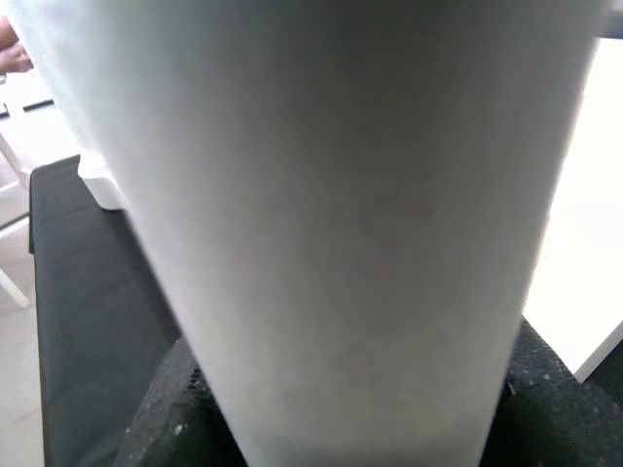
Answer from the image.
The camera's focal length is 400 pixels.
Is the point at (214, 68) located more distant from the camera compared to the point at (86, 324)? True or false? false
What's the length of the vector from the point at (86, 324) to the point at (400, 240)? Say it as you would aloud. three hundred thirty-four millimetres
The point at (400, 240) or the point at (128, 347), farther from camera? the point at (128, 347)
